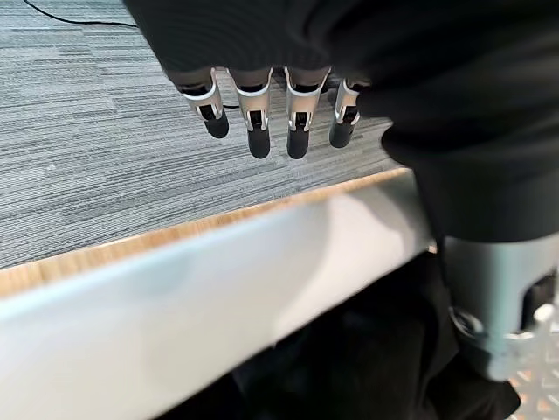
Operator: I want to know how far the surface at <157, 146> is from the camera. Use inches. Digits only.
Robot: 24.7
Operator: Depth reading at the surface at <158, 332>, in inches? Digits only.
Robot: 2.4
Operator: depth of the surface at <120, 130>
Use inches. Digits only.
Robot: 23.9
